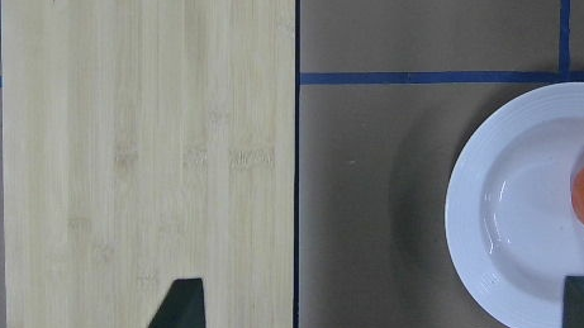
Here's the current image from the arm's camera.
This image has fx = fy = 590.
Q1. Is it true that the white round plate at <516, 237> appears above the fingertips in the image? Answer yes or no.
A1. yes

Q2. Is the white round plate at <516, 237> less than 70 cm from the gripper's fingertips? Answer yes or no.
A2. yes

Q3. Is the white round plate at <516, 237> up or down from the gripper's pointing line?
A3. down

